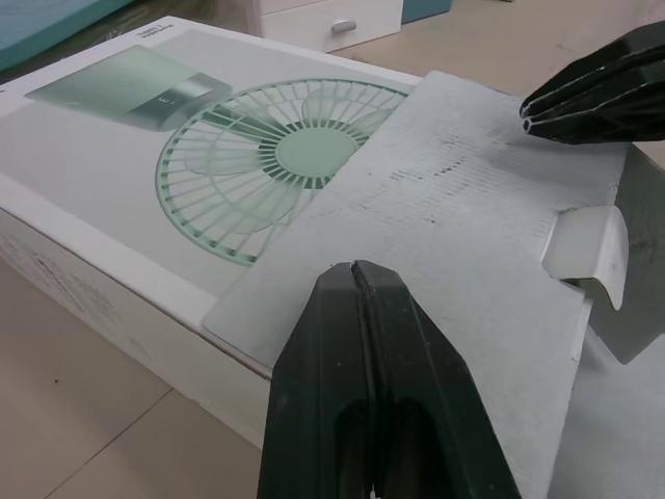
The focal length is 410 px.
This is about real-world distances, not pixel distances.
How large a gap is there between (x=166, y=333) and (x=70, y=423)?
8.1 cm

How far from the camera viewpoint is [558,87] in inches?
4.98

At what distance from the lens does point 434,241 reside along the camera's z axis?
0.11 meters

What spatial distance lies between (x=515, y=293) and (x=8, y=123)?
0.19 m

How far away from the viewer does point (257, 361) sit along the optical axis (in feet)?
0.30

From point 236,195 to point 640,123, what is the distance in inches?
4.98

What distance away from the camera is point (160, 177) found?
0.14 meters

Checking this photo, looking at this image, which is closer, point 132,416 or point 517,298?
point 517,298

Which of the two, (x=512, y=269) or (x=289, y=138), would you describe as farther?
(x=289, y=138)

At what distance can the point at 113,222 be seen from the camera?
12.1cm

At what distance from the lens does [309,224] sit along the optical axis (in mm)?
116

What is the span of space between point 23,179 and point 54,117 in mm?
39

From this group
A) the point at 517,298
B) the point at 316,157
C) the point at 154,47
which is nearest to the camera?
the point at 517,298

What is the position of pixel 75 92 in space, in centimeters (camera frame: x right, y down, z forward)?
(-11.1, -6.8, 17.3)

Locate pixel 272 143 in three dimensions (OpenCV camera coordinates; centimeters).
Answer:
(-2.2, -3.9, 14.9)

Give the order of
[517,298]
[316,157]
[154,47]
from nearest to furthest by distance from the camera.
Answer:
1. [517,298]
2. [316,157]
3. [154,47]

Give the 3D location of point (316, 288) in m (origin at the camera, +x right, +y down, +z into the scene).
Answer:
(-0.004, 0.008, 0.085)

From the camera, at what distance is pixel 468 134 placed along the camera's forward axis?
14.6 cm

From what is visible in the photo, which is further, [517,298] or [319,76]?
[319,76]

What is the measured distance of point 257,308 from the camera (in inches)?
3.89

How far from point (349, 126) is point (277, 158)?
32 millimetres

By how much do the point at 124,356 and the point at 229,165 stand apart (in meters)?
0.10

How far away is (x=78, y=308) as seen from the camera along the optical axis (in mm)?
161
